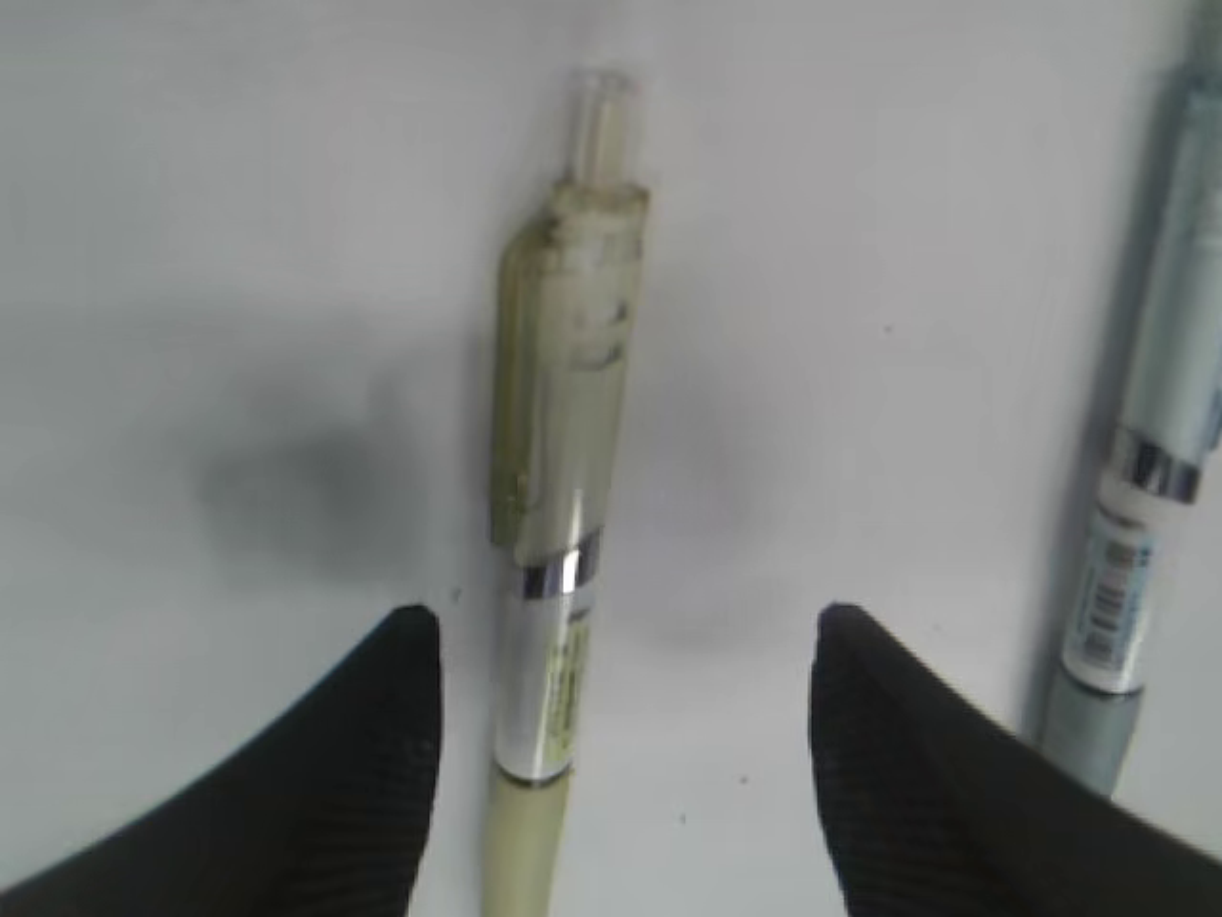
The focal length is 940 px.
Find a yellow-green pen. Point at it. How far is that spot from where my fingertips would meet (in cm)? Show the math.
Where the fingertips would meet: pixel (629, 677), depth ≈ 12.0 cm
Yellow-green pen: pixel (564, 442), depth ≈ 11.2 cm
Ahead = object depth - fingertip depth = 11.2 - 12.0 = -0.8 cm
Right of the fingertips ≈ -0.8 cm
Down from the fingertips ≈ -3.0 cm
Distance = sqrt(ahead^2 + right^2 + down^2) = sqrt((-0.8)^2 + (-0.8)^2 + (-3.0)^2) = 3.2 cm
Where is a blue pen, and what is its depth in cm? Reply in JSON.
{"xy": [1154, 499], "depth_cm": 12.2}
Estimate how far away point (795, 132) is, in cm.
10.6
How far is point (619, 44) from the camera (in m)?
0.10
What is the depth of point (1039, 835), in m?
0.07
